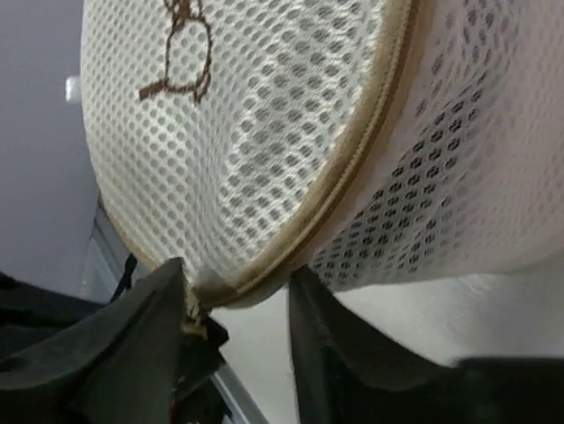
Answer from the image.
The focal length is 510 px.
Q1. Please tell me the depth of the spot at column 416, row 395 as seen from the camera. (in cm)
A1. Approximately 4.2 cm.

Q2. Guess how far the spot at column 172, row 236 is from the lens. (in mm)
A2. About 158 mm from the camera.

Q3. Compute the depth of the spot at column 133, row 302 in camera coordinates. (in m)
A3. About 0.107 m from the camera.

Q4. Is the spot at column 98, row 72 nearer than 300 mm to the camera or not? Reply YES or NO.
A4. YES

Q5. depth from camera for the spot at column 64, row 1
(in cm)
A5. 57.1 cm, roughly.

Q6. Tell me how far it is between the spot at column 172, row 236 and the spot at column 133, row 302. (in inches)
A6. The distance is about 2.1 in.

